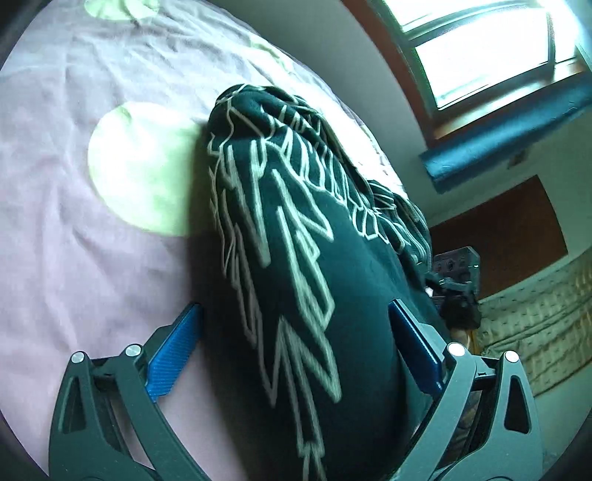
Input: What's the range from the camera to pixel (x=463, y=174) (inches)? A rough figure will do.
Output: 36 inches.
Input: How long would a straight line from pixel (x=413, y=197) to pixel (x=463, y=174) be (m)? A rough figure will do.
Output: roughly 0.49 metres
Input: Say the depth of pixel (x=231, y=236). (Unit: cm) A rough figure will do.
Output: Its depth is about 9 centimetres.
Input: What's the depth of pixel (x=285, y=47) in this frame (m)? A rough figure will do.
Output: Maybe 0.43 metres.
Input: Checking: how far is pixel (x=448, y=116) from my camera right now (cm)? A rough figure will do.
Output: About 83 centimetres.
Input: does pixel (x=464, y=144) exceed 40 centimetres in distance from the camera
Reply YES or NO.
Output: YES
